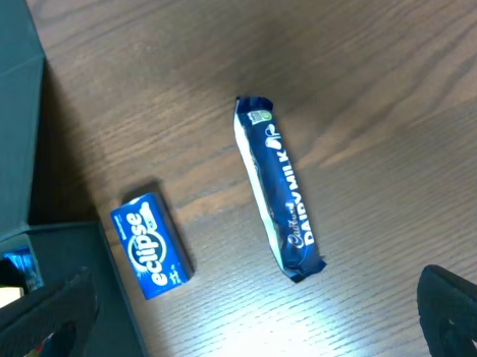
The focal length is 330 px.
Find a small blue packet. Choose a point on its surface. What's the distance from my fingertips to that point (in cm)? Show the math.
Where the fingertips would meet: pixel (251, 293), depth: about 9.5 cm
Small blue packet: pixel (273, 182), depth: about 25.0 cm
Forward = object depth - fingertip depth = 25.0 - 9.5 = 15.5 cm
Right of the fingertips: about 1.7 cm
Down from the fingertips: about -2.7 cm
Straight-line distance = sqrt(forward^2 + right^2 + down^2) = sqrt(15.5^2 + 1.7^2 + (-2.7)^2) = 15.8 cm
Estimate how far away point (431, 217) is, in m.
0.258
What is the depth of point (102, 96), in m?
0.300
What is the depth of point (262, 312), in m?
0.269
